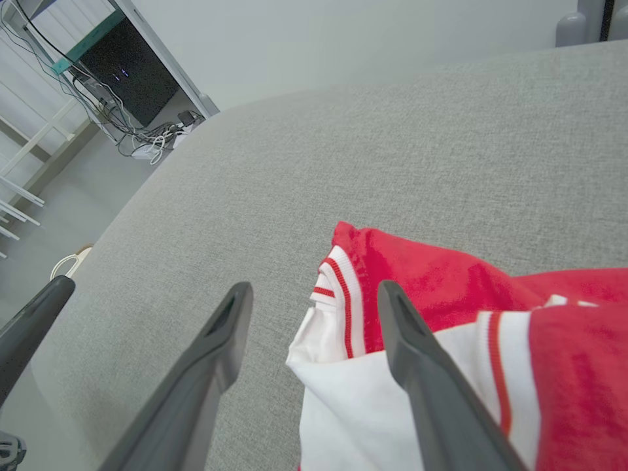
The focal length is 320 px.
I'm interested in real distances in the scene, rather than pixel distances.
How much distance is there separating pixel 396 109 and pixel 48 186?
414.8 cm

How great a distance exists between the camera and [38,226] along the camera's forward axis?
2.781 meters

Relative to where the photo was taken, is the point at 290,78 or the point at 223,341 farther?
the point at 290,78

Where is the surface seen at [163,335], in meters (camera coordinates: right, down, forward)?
(-0.133, 0.088, 0.277)

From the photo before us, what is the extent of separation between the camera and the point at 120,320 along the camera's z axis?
0.324m

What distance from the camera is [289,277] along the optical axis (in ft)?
0.798

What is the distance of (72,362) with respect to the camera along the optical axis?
32.8 centimetres

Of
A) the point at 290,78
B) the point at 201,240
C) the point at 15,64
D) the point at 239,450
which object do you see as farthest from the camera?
the point at 15,64

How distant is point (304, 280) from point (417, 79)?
0.259 metres

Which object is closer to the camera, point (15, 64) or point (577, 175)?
point (577, 175)

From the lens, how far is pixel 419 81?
350 millimetres

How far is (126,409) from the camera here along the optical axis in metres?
0.249

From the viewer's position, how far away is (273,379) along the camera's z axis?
7.74 inches

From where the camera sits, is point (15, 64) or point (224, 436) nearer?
point (224, 436)

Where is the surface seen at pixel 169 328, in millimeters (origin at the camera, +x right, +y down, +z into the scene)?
(-128, 82, 277)

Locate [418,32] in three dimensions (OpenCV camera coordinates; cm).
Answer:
(20.1, -39.3, 65.8)

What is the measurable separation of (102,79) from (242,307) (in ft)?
9.215

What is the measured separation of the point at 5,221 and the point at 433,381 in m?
4.160

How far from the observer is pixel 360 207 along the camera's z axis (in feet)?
0.841

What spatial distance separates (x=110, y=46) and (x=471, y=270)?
9.206 ft

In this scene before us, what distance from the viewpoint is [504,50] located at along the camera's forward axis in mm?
600

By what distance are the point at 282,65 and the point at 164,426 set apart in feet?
3.196

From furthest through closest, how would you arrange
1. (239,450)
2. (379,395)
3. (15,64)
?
(15,64) > (239,450) > (379,395)
